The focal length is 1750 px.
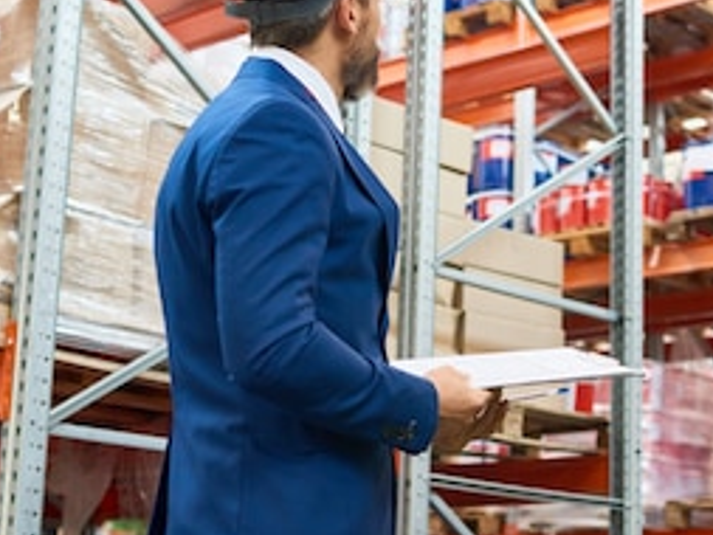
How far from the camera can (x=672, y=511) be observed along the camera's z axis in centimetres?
865

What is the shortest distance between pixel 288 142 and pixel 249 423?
1.37 ft

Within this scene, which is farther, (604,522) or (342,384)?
(604,522)

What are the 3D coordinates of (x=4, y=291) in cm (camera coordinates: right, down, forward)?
(-95, 6, 481)

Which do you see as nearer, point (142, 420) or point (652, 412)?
point (142, 420)

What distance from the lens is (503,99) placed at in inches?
442

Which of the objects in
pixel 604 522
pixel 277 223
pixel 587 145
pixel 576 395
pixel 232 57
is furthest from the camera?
pixel 587 145

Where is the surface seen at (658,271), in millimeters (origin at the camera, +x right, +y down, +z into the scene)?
(1579, 23, 9119)

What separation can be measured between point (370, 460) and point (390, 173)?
4.07 metres

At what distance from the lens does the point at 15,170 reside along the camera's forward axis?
193 inches

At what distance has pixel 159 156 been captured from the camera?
16.7 feet

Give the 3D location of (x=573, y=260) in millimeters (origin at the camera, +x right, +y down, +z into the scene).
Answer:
(1182, -38, 9504)

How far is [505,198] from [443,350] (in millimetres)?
2862

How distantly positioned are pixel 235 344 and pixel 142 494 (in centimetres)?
474

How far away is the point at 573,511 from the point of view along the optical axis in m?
8.90

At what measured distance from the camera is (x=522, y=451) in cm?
911

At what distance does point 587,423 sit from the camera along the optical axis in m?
7.81

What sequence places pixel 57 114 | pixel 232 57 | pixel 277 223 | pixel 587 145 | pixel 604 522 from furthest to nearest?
pixel 587 145 > pixel 604 522 > pixel 232 57 > pixel 57 114 > pixel 277 223

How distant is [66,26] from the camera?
4.67 metres

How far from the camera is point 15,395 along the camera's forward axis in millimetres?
4486

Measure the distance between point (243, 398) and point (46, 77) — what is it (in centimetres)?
223

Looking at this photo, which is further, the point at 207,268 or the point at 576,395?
the point at 576,395

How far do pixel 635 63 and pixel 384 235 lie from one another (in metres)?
4.40
